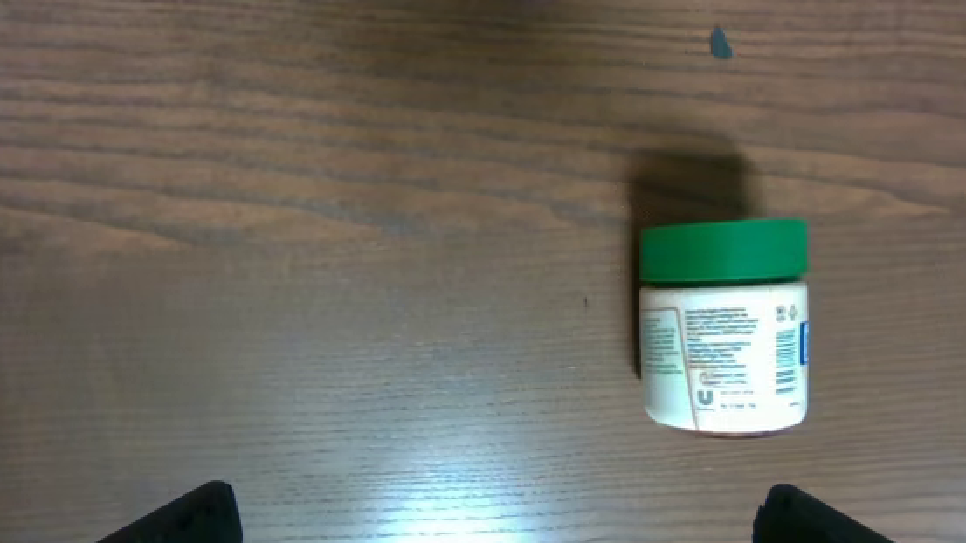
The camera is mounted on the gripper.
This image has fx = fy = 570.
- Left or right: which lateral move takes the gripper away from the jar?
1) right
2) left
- 2
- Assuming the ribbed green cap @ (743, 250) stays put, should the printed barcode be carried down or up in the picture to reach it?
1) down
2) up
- 2
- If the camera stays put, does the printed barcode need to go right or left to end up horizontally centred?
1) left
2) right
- 1
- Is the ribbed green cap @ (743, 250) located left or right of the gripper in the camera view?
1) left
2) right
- 2
